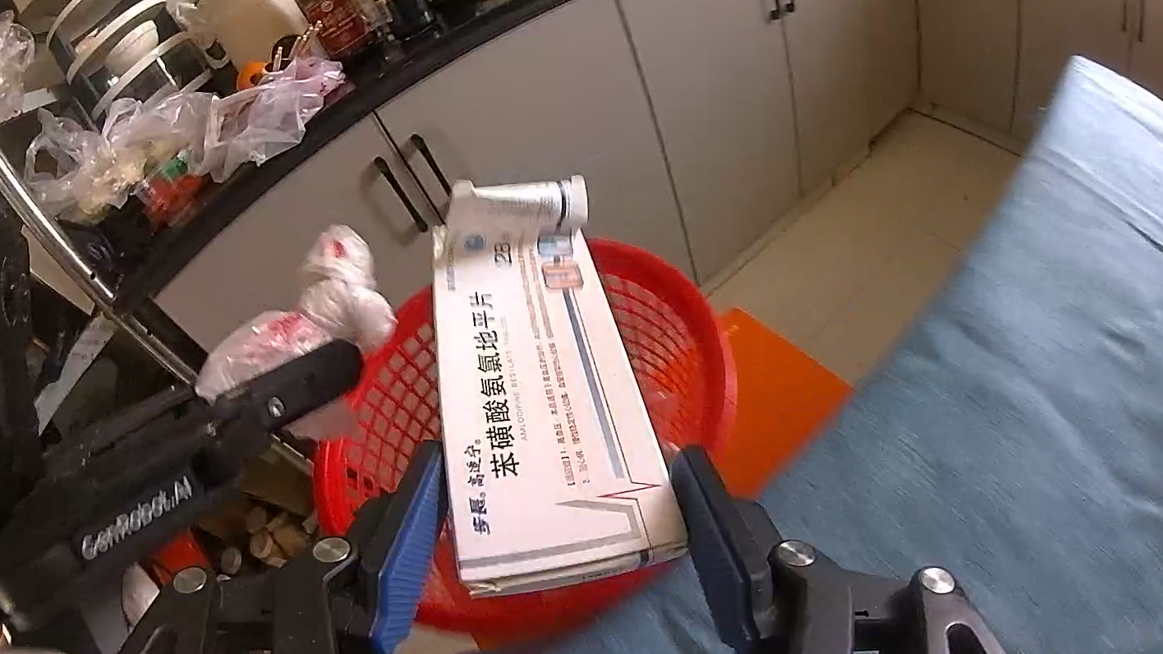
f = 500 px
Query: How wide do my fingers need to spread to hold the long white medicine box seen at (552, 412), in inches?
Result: around 1.9 in
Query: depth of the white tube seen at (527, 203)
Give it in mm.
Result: around 149 mm
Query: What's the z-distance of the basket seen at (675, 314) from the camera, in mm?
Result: around 230 mm
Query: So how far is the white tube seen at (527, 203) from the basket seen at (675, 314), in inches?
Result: around 4.2 in
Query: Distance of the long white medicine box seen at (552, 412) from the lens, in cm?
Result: around 11.7 cm
